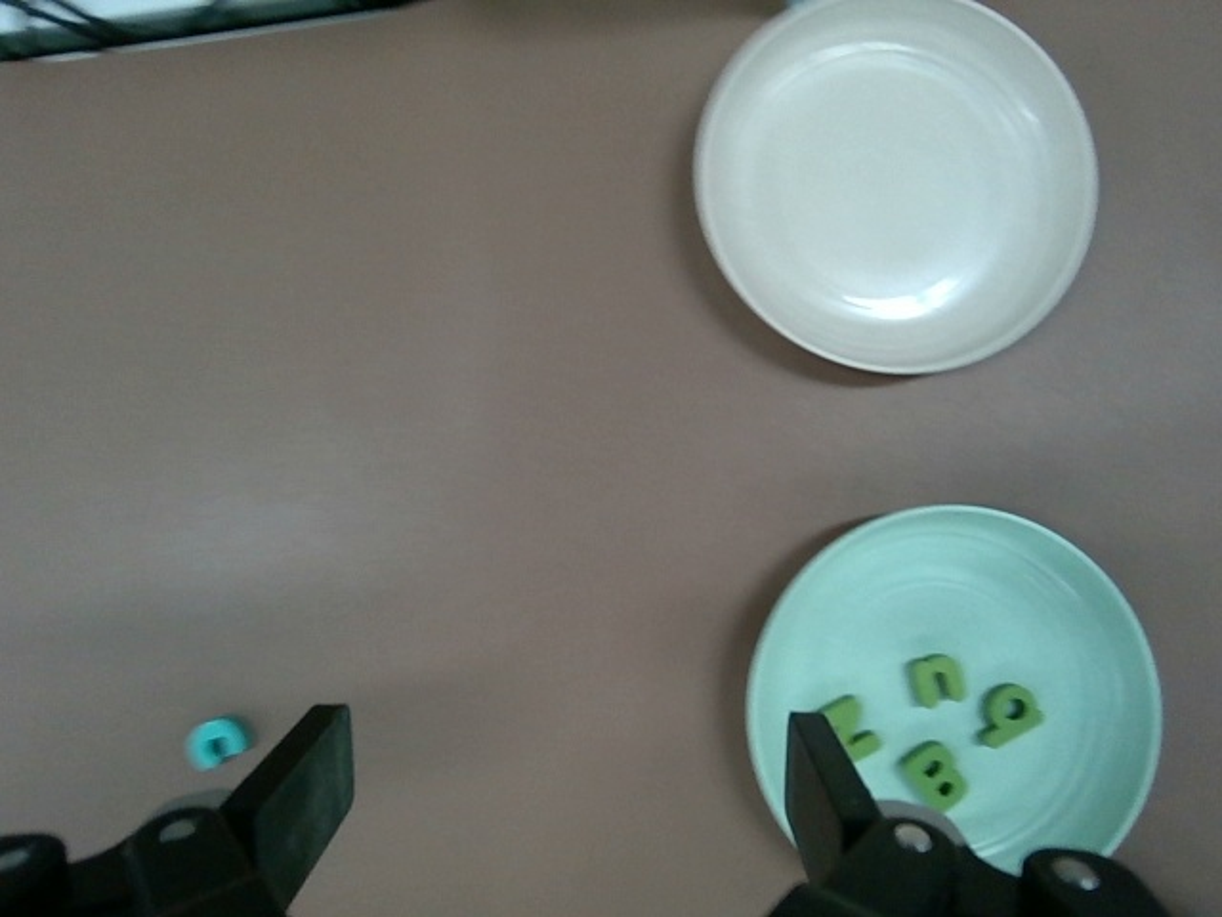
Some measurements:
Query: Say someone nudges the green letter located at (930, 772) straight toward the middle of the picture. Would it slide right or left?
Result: Left
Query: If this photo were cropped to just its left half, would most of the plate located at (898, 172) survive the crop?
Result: No
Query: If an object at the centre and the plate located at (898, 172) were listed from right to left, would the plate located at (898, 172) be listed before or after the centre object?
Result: Before
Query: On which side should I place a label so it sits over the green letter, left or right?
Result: Right
